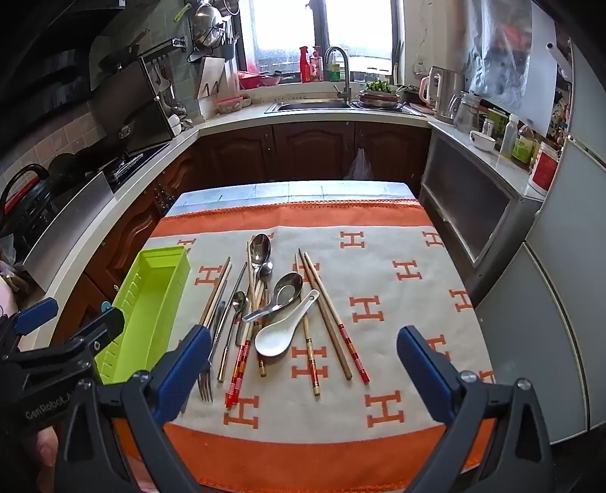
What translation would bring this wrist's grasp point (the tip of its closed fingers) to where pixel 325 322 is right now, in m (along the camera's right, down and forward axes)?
(0.030, 0.049, 0.188)

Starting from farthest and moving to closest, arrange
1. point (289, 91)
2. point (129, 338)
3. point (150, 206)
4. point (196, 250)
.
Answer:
point (289, 91)
point (150, 206)
point (196, 250)
point (129, 338)

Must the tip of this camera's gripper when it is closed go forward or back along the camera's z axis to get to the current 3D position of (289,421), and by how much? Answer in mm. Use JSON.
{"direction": "forward", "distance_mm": 97}

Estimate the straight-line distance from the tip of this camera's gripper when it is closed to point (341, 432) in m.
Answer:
0.19

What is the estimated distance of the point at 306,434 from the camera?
0.703 feet

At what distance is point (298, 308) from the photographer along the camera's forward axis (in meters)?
0.33

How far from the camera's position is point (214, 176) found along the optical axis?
1061 millimetres

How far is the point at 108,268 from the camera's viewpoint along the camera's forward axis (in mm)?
443

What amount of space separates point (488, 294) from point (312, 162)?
924mm

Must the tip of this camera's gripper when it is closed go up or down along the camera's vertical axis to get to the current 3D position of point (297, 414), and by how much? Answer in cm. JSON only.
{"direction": "down", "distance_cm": 14.5}

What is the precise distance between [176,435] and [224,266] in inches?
11.62

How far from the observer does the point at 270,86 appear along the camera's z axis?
1165 mm

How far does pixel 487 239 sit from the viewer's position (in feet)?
1.88

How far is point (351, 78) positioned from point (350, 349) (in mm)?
1579

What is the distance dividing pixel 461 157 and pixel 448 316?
692 mm

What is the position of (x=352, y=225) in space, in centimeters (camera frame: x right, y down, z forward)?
(9.9, -7.3, 46.2)

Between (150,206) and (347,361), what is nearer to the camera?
(347,361)

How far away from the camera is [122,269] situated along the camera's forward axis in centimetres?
50.5

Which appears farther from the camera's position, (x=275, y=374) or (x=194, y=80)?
(x=194, y=80)

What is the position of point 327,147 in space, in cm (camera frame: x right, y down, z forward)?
(10.9, -51.7, 96.4)

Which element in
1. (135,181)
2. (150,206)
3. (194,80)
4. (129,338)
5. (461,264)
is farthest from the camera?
(194,80)

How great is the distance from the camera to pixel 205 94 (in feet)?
3.00

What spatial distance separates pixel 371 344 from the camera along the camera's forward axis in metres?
0.29

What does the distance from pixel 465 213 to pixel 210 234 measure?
83.7cm

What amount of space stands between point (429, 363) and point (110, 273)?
0.67m

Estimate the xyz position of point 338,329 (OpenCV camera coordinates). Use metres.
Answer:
(0.048, 0.095, 0.311)
